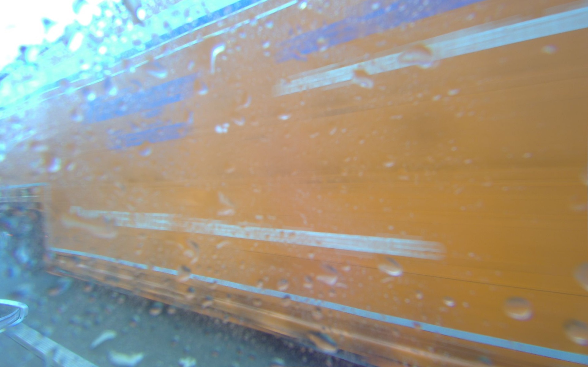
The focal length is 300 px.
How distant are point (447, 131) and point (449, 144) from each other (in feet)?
0.28

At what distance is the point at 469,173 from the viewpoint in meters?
1.90

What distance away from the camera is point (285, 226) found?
2672 millimetres

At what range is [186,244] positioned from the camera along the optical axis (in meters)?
3.34

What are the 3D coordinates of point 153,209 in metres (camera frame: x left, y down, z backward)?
(1.73, 0.25, -3.70)

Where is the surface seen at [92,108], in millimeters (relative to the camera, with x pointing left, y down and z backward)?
(2959, -1143, -4417)

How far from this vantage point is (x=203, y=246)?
3192 millimetres

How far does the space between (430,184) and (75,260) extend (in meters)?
5.04

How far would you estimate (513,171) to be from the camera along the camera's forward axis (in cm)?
177

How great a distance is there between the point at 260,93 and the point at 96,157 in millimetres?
3013

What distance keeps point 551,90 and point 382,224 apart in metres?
1.23

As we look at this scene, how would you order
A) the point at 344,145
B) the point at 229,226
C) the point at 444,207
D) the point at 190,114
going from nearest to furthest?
the point at 444,207 → the point at 344,145 → the point at 229,226 → the point at 190,114

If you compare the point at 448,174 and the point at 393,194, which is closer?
the point at 448,174

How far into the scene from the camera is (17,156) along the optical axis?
19.4 feet

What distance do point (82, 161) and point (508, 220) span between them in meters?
5.36

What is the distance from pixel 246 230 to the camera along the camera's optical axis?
113 inches

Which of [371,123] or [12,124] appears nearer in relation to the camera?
[371,123]

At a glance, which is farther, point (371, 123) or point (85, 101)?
point (85, 101)

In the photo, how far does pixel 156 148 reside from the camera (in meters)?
3.69

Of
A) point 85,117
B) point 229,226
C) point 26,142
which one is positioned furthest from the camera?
point 26,142

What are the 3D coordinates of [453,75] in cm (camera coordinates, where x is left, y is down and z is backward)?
(-103, -71, -194)

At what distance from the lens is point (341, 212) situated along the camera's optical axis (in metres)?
2.38

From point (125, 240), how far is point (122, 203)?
48cm
